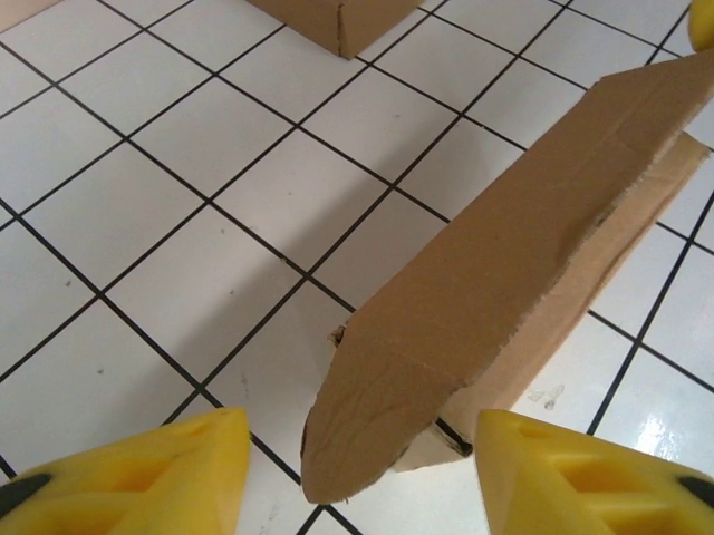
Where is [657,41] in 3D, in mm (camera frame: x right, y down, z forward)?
(296, -223, 427)

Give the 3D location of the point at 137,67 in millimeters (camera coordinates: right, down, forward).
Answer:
(-199, -186, 401)

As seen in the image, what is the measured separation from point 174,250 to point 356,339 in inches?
9.07

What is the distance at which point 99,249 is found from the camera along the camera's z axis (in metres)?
0.314

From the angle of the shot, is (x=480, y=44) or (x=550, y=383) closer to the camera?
(x=550, y=383)

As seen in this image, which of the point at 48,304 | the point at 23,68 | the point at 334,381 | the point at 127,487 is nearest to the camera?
the point at 127,487

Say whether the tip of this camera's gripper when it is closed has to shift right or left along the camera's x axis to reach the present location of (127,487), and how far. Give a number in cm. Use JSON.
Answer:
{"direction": "left", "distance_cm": 3.9}

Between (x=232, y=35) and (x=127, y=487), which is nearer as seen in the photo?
(x=127, y=487)

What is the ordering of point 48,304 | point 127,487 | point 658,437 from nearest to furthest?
point 127,487 → point 658,437 → point 48,304

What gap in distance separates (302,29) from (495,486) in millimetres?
436

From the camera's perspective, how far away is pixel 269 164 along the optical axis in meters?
0.351

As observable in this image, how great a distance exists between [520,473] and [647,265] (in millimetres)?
306

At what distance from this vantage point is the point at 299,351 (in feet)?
0.926

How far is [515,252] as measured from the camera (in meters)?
0.124

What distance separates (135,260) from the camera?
31.1 centimetres

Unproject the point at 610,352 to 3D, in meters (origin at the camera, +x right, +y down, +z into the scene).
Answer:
(0.166, 0.054, 0.283)

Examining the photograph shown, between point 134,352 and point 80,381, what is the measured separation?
0.114 feet

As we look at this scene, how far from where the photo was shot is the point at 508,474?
0.075m

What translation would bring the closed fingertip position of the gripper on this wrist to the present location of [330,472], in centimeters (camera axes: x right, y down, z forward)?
(-0.8, 1.9, 2.2)

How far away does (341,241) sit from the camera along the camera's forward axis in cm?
32.1

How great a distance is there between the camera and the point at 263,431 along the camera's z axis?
260mm

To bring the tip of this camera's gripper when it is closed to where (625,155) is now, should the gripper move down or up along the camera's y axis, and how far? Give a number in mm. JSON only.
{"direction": "up", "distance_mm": 68}

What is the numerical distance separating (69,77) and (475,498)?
46.7 cm

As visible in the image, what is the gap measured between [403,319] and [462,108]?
0.311 meters

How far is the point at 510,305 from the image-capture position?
0.369ft

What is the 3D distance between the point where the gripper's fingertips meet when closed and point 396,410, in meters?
0.018

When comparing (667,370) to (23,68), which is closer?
(667,370)
